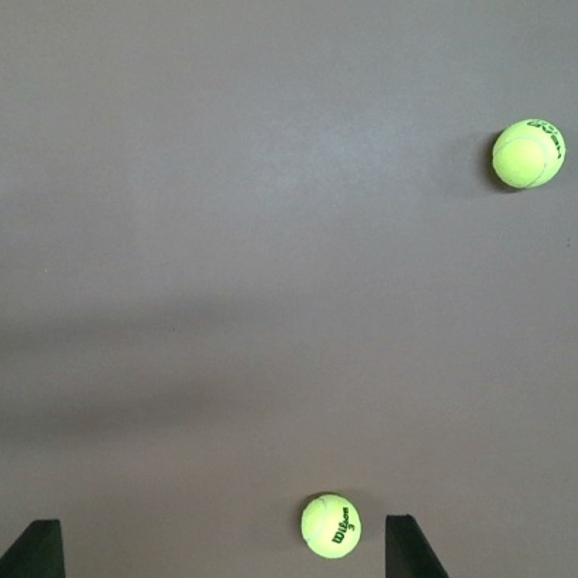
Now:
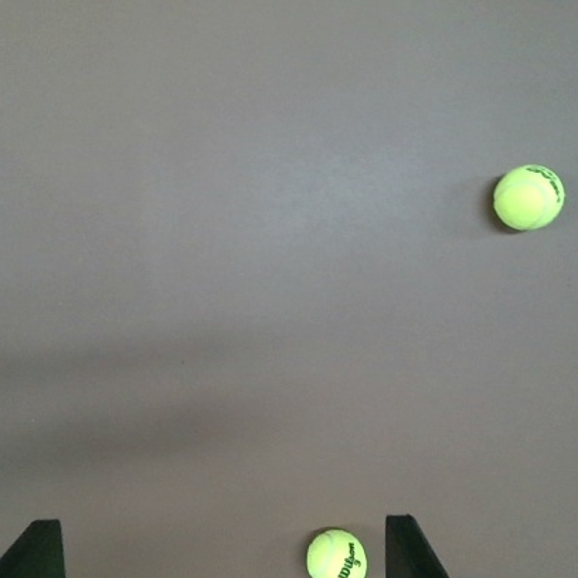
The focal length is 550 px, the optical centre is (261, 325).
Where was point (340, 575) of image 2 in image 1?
[334, 539]
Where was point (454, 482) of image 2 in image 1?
[448, 446]
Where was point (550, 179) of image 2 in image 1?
[551, 133]
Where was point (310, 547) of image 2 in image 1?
[305, 512]
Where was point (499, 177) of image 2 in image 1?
[498, 133]
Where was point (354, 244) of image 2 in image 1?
[348, 205]
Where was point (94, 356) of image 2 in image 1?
[82, 324]
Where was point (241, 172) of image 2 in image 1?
[229, 130]
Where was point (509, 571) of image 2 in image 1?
[503, 533]
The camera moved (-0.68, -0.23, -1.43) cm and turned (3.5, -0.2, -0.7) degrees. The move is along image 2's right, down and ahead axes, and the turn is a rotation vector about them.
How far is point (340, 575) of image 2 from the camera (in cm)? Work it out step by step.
Same point in image 1: (334, 539)
Lens distortion: small
With the camera's turn undone = (334, 539) rotated by (-3.5, 0.2, 0.7) degrees = (335, 580)
Parallax in x = 335 − 340 = -5 px, too small to triangulate
Estimated depth ≈ 59.6 cm
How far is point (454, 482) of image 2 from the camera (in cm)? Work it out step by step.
Same point in image 1: (448, 446)
Lens distortion: small
With the camera's turn undone = (448, 446) rotated by (-3.5, 0.2, 0.7) degrees = (451, 484)
Parallax in x = 451 − 454 = -3 px, too small to triangulate
Estimated depth ≈ 64.8 cm
